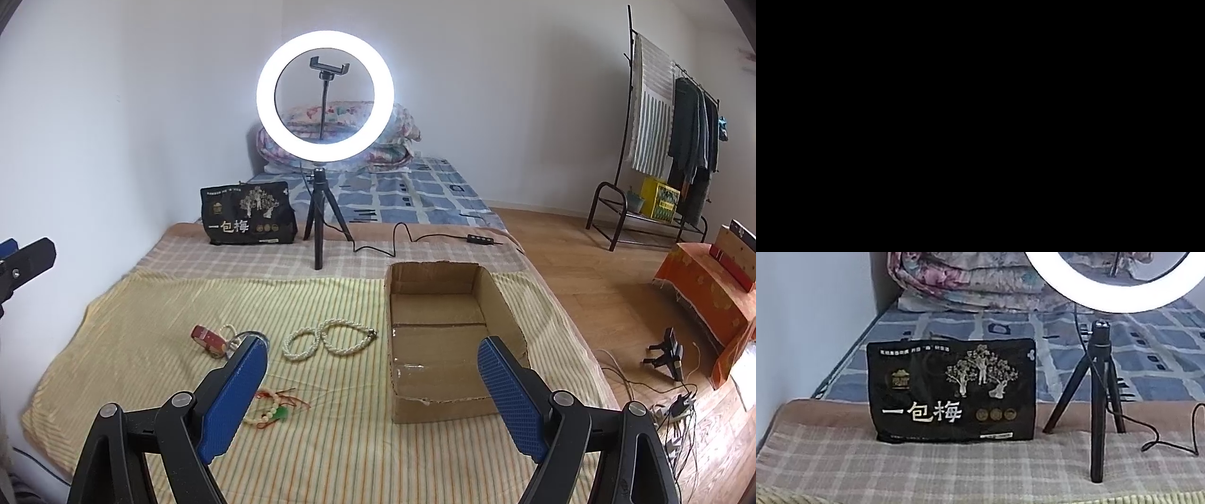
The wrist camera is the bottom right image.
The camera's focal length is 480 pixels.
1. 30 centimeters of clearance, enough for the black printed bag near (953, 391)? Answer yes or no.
yes
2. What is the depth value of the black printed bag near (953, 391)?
approximately 65.5 centimeters
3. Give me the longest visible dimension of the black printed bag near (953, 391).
approximately 23.6 centimeters
